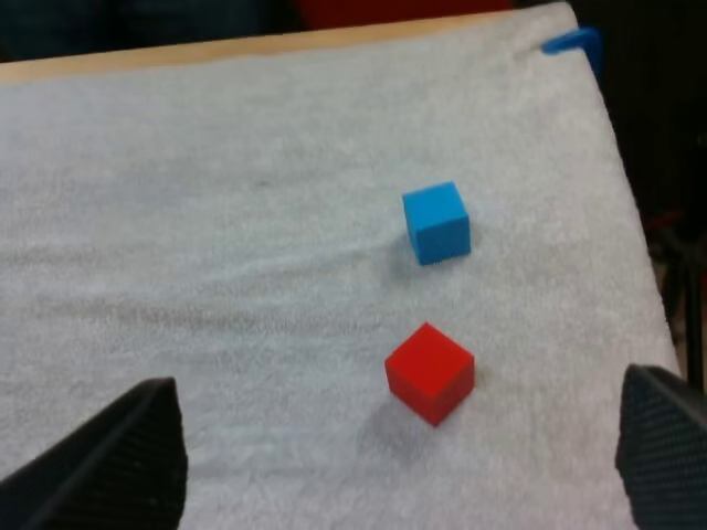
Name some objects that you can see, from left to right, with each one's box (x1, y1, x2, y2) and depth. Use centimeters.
red cube: [384, 322, 475, 426], 40.5 cm
blue cube: [402, 182, 472, 265], 47.8 cm
blue clamp: [541, 26, 603, 80], 65.0 cm

